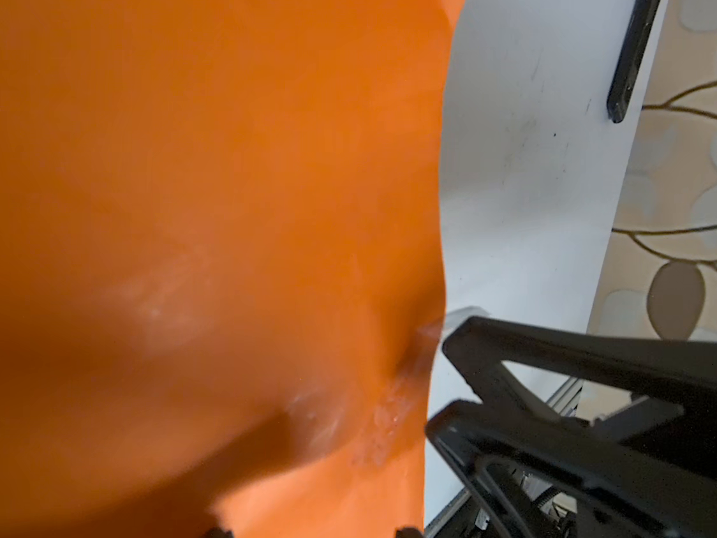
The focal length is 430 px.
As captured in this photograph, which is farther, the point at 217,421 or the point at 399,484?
the point at 399,484

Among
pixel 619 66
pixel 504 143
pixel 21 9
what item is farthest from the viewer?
pixel 619 66

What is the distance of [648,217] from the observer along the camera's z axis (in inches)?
23.29

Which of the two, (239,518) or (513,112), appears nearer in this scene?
(239,518)

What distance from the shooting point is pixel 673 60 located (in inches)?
21.70

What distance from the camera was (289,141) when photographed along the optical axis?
0.072 metres

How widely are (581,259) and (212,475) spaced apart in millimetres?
495

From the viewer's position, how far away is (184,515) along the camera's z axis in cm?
8.3

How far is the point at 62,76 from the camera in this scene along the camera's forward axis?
5.0cm

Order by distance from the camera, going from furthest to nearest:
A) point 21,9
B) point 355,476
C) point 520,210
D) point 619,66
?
1. point 619,66
2. point 520,210
3. point 355,476
4. point 21,9

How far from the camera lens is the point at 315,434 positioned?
114mm

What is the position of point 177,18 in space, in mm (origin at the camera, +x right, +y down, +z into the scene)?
(-24, -30, 57)

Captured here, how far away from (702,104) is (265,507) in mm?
638

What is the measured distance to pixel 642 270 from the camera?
1.990 ft

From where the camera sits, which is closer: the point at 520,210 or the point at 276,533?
the point at 276,533

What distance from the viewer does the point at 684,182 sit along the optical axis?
563 mm

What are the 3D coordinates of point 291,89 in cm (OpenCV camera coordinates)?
(-1.1, -2.7, 7.0)

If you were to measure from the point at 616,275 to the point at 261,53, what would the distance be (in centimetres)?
66.8

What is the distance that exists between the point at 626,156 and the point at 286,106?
0.550 m

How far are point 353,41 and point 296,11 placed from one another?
11mm

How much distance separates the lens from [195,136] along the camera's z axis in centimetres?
6.1

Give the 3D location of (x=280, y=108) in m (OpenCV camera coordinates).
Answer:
(-0.013, -0.024, 0.069)
